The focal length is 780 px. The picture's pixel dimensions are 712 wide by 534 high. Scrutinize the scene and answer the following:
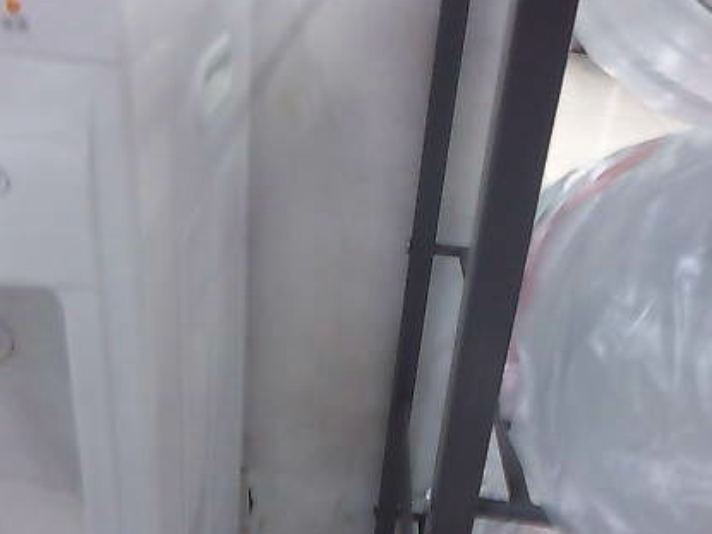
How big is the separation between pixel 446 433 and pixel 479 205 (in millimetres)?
104

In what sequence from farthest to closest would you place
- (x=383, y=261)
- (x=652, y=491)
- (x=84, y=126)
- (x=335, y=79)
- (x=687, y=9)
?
(x=383, y=261)
(x=335, y=79)
(x=687, y=9)
(x=84, y=126)
(x=652, y=491)

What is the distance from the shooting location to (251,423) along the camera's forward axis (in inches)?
30.52

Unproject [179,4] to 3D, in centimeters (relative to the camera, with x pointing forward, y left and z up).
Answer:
(37.2, 8.4, 12.4)

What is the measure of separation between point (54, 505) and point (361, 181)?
33.5cm

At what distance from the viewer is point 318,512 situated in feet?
2.711

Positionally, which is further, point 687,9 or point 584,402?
point 687,9

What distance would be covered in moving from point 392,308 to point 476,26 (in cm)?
25.4

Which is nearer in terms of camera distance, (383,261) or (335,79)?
(335,79)

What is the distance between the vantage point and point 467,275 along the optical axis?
0.304 m

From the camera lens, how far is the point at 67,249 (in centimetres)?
34.4

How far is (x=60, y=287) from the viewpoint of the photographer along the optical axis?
353 millimetres

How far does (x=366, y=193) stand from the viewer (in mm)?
651

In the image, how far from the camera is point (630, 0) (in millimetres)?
385

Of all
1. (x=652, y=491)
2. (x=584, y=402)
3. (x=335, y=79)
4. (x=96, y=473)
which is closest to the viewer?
(x=652, y=491)

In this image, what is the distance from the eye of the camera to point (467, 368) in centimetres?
31.7

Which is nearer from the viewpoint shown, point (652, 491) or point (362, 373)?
point (652, 491)

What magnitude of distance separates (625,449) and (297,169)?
43.5 centimetres

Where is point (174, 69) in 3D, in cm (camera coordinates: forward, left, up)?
(37.4, 8.7, 9.4)

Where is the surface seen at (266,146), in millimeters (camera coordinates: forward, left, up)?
(639, 73, 98)

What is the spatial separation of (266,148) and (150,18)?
30.9 centimetres

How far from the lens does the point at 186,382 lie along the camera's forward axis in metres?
0.475

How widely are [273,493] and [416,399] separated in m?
0.205
